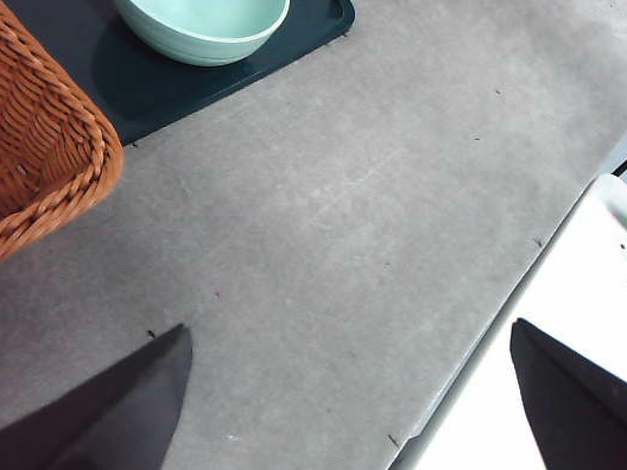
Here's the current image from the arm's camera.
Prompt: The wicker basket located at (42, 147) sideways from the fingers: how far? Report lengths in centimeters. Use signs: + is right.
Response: -16.8

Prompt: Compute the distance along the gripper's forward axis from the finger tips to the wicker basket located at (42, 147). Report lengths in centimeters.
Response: 17.9

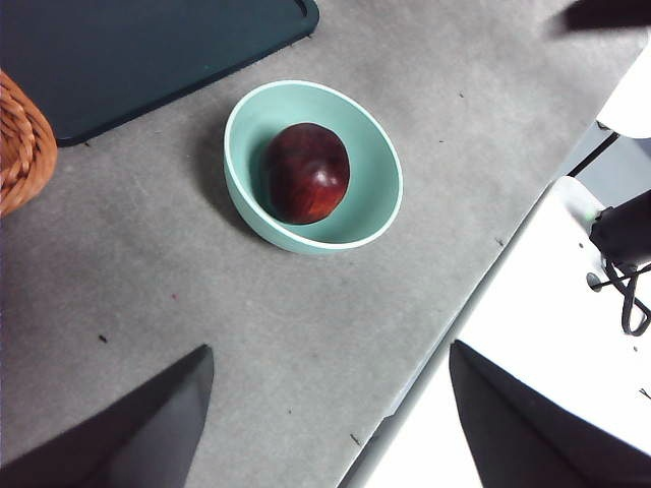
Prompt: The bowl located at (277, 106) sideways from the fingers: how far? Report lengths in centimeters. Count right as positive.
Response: -3.9

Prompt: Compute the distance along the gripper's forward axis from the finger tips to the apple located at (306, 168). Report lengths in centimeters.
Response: 17.3

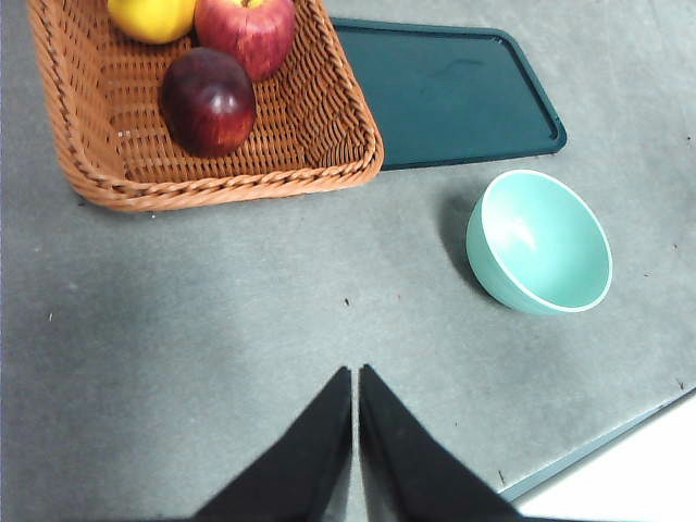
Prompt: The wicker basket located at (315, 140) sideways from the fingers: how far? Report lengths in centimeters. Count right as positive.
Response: -3.1

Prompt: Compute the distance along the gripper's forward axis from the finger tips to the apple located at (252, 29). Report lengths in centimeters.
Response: 25.9

